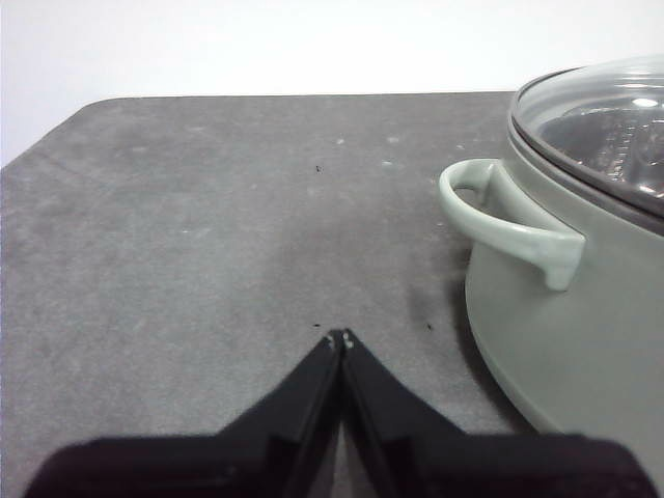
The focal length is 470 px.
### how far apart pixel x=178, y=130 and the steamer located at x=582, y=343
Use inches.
21.7 inches.

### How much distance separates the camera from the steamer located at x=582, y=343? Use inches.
7.2 inches.

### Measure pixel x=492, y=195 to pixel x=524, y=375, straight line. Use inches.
3.3 inches.

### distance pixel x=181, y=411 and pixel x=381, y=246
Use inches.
7.7 inches.

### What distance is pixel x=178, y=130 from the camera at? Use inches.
23.9 inches.

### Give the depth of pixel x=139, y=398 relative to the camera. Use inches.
10.1 inches.

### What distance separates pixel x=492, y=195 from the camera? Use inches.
8.7 inches.

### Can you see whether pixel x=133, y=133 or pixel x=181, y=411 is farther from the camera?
Pixel x=133, y=133.

